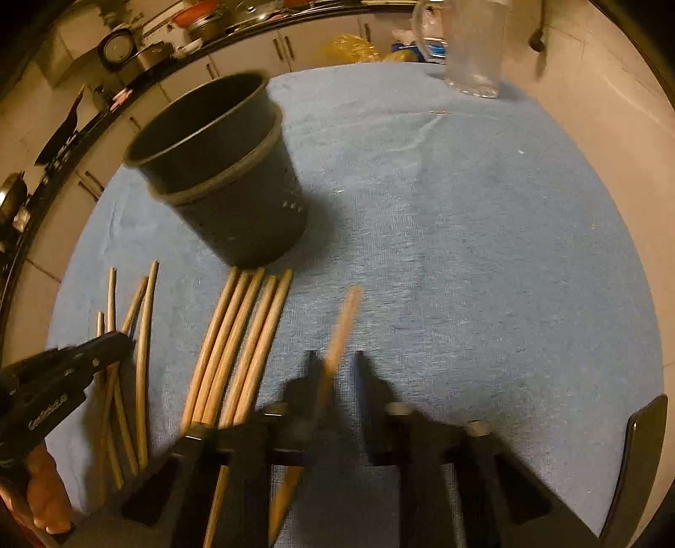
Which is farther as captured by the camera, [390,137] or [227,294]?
[390,137]

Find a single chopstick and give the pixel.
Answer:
(342, 329)

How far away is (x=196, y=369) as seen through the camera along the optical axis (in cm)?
13.6

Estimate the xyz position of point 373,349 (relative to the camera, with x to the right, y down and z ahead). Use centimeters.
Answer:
(2.1, 3.0, 13.1)

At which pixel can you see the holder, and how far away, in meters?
[227,180], 0.098 meters

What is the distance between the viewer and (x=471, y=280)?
0.444 ft

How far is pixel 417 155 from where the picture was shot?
0.599 feet

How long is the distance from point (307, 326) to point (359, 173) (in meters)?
0.12

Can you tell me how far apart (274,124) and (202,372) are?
0.460ft

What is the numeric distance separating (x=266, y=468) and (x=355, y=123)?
268mm

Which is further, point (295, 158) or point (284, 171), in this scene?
point (295, 158)

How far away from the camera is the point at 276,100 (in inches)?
10.66

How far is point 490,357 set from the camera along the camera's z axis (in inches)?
4.58

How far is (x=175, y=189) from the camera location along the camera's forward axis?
0.304 ft

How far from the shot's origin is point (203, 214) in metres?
0.11

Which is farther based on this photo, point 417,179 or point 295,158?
point 295,158

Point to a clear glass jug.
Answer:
[473,45]

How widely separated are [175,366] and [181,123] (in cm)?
15.4

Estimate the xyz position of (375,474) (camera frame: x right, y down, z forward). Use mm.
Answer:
(21, 91, 104)

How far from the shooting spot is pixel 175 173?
0.276 feet
